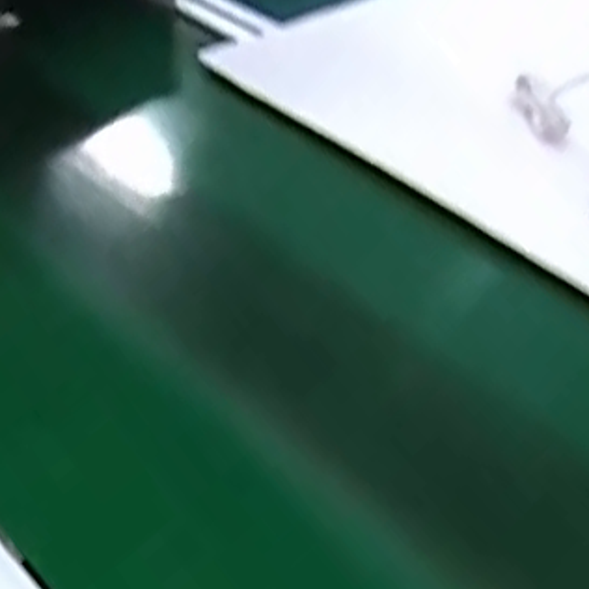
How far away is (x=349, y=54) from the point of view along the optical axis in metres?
0.877

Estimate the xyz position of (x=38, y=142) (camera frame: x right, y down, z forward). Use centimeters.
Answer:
(-22.7, -13.4, 98.0)

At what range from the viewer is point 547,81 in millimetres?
841

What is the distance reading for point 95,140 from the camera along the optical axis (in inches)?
38.46

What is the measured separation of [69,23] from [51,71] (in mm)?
43

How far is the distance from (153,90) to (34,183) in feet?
0.443

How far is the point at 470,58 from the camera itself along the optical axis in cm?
86.0

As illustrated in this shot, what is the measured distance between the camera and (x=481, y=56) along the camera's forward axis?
858 mm

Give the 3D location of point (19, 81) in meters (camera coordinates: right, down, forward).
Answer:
(-0.238, -0.183, 0.962)

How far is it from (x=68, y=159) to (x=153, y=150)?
7.8 cm

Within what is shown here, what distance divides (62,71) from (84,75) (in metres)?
0.020

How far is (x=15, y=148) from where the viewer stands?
38.37 inches

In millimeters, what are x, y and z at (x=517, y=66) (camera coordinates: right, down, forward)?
(155, -159, 846)

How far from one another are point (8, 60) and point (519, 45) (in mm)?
415

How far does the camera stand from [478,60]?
854 mm

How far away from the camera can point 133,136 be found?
99.4 cm

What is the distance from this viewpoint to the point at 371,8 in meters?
0.943

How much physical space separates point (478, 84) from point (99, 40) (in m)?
0.334
